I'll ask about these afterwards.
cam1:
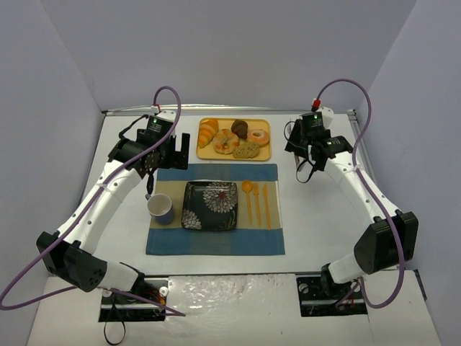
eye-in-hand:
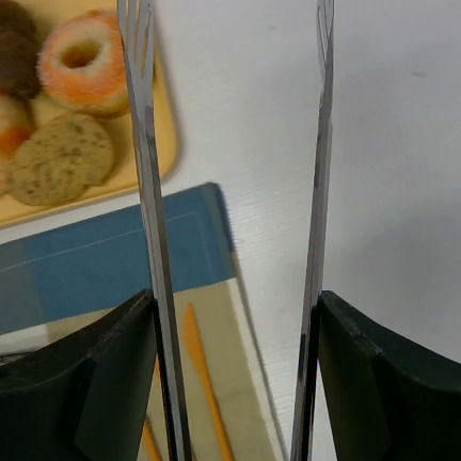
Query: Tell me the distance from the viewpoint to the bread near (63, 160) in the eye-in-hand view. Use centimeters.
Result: It's roughly 34.5 cm from the lens.
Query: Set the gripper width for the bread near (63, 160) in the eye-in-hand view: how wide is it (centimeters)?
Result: Maybe 6.5 cm.
